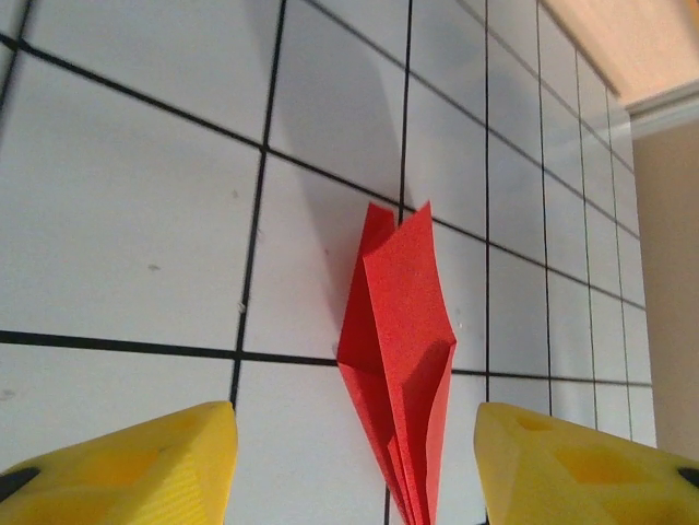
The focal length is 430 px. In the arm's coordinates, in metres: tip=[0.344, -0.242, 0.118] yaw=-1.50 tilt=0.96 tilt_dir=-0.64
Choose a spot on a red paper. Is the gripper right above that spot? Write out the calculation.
Red paper: at (397, 347)
Where the gripper would land: (171, 391)
Offset right in the image ~ 0.104 m
Offset up in the image ~ 0.020 m
Image right, in the arm's axes = (cos(yaw), sin(yaw)) = (cos(-1.50), sin(-1.50)) = (0.071, -0.997)
Image up, in the arm's axes = (-sin(yaw), cos(yaw)) = (0.997, 0.071)
Move = offset right * image right + offset up * image up = 0.104 * (0.071, -0.997) + 0.020 * (0.997, 0.071) = (0.027, -0.102) m
New position = tip + move = (0.344, -0.242) + (0.027, -0.102) = (0.371, -0.344) m
Distance to move = sqrt(0.027**2 + (-0.102)**2) = 0.106 m
Lined up (within 0.02 m)? 0.106 >= 0.02, so no
